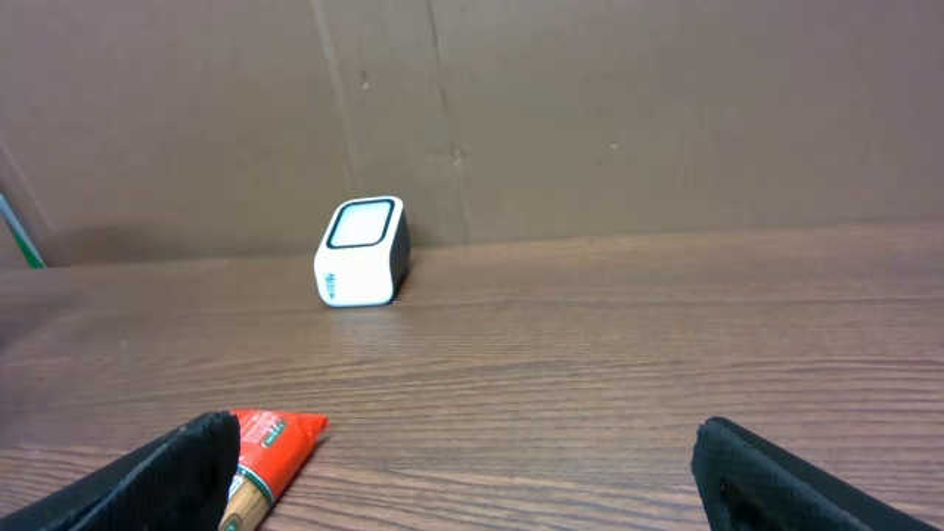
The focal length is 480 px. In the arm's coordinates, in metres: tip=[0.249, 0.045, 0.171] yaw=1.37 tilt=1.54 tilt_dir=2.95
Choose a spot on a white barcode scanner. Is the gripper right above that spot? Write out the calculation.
White barcode scanner: at (362, 257)
Spot straight below the gripper: below the picture
Offset right in the picture ≈ -0.138 m
Offset up in the picture ≈ 0.395 m
Picture right, in the arm's axes = (cos(yaw), sin(yaw)) = (cos(1.37), sin(1.37)) = (0.199, 0.980)
Picture up, in the arm's axes = (-sin(yaw), cos(yaw)) = (-0.980, 0.199)
Move = offset right × picture right + offset up × picture up = -0.138 × (0.199, 0.980) + 0.395 × (-0.980, 0.199) = (-0.415, -0.057) m
New position = tip + move = (0.249, 0.045) + (-0.415, -0.057) = (-0.166, -0.012) m
Length of the move = √((-0.415)² + (-0.057)²) = 0.419 m
Lined up (within 0.02 m)? 0.419 ≥ 0.02, so no
